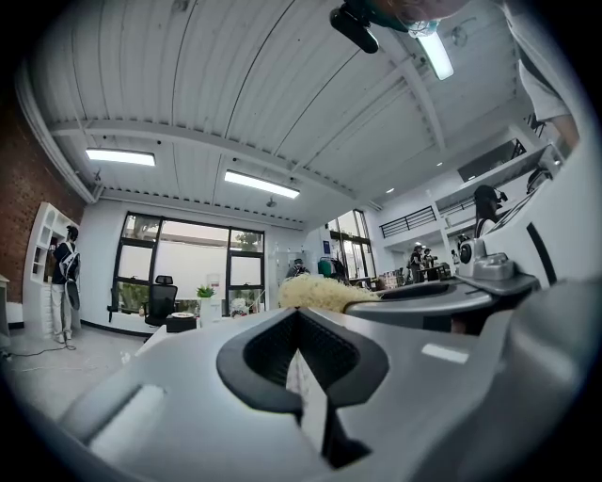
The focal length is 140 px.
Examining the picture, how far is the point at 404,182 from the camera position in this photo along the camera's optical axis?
8.788 ft

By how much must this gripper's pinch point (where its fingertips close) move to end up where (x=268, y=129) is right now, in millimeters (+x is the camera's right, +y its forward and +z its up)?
(-380, 1484, 1492)

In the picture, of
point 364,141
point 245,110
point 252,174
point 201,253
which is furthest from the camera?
point 201,253

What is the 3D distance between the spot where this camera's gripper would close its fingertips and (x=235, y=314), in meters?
3.57

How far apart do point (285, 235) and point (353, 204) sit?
2.13 meters

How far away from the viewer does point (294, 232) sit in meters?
4.47

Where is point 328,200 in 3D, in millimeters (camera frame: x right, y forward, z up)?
(815, 3487, 935)

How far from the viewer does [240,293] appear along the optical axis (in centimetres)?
330.5

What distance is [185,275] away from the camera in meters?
2.72

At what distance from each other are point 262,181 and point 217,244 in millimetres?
2266

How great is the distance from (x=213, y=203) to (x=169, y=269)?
185.0 cm

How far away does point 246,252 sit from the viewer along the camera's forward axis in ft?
12.16

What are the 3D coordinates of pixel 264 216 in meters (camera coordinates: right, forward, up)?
(-0.894, 3.886, 0.580)

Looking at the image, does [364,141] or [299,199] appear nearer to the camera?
[364,141]

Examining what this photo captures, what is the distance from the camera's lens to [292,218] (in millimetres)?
4328

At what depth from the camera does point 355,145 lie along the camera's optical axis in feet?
6.19

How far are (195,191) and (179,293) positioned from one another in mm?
2284

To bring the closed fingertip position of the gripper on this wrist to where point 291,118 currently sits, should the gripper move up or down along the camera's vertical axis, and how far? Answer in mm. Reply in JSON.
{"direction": "up", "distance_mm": 1556}

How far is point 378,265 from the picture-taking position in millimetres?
6616

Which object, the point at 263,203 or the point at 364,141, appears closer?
the point at 364,141

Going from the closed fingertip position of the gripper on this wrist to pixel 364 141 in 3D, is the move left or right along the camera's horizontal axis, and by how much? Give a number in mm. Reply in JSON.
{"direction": "right", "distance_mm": 1035}

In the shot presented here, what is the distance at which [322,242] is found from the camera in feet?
16.50

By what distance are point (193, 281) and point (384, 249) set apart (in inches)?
343.32

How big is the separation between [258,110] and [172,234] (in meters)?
3.23

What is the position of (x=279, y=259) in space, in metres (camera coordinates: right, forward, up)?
(-0.406, 3.360, -0.523)

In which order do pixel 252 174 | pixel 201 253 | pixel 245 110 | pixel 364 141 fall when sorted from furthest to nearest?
pixel 201 253 > pixel 252 174 > pixel 364 141 > pixel 245 110
